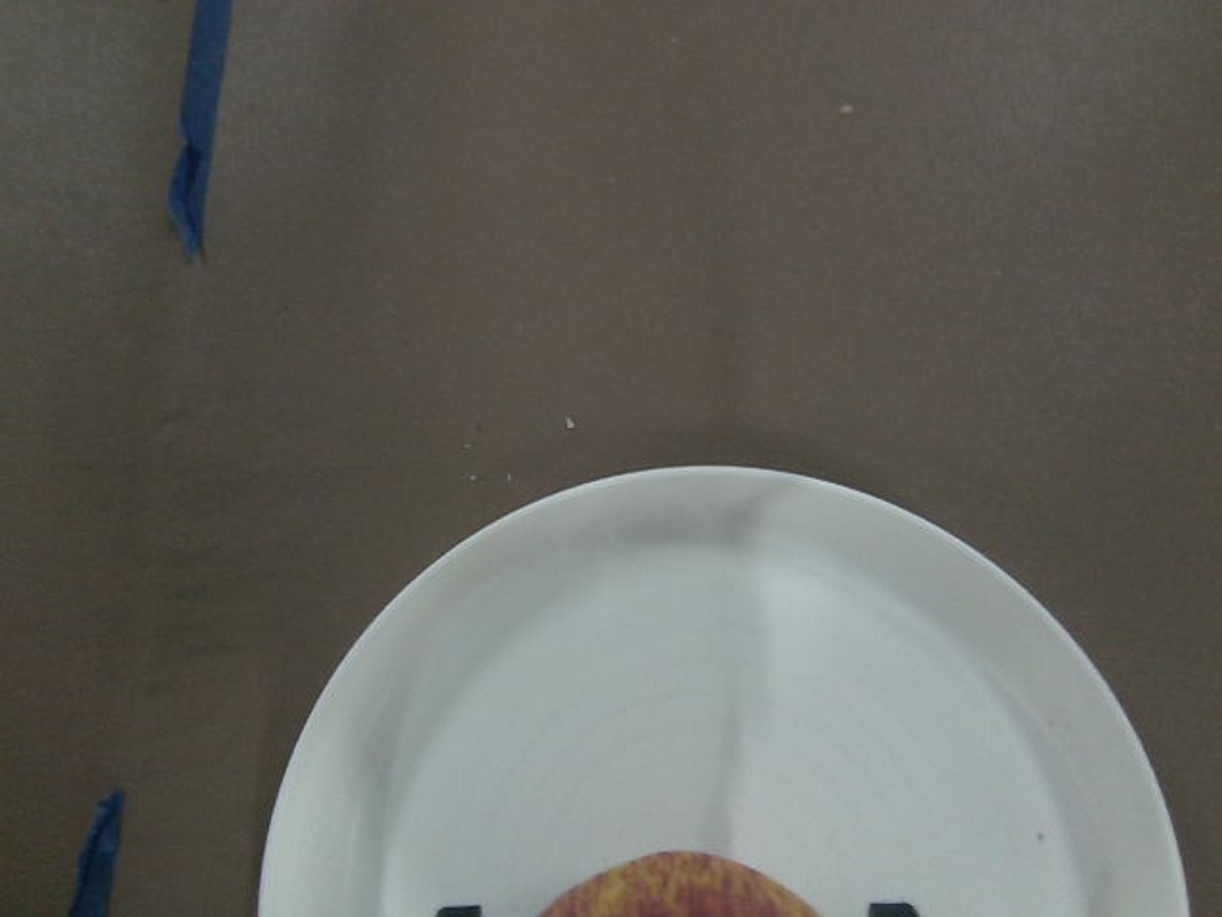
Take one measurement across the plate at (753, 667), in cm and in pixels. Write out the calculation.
Actual size: about 16.1 cm
Edges: (323, 692), (1110, 692)
Size in the image = 1110 - 323 = 787 px
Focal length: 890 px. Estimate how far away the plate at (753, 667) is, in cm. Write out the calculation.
Distance from the camera = focal length * actual size / size in the image = 890 * 16.1 / 787 = 18.2 cm
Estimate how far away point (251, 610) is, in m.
0.207
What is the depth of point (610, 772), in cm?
19.3
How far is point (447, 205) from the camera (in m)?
0.219
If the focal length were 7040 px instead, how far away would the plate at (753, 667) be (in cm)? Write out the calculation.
Distance from the camera = focal length * actual size / size in the image = 7040 * 16.1 / 787 = 144.0 cm
